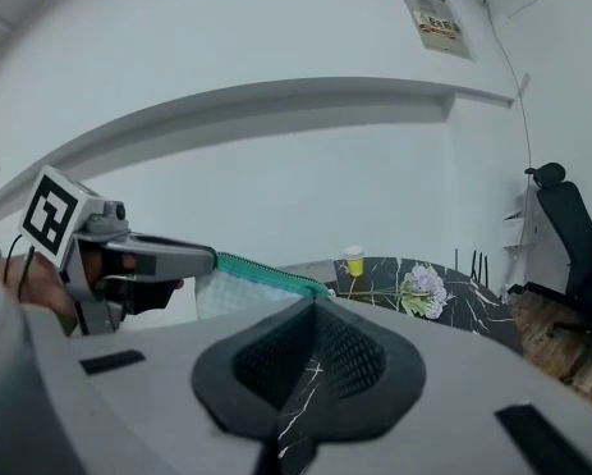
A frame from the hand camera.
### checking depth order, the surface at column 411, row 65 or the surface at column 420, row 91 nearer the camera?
the surface at column 411, row 65

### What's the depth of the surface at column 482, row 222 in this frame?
roughly 81.6 cm

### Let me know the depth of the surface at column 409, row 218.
roughly 87.5 cm

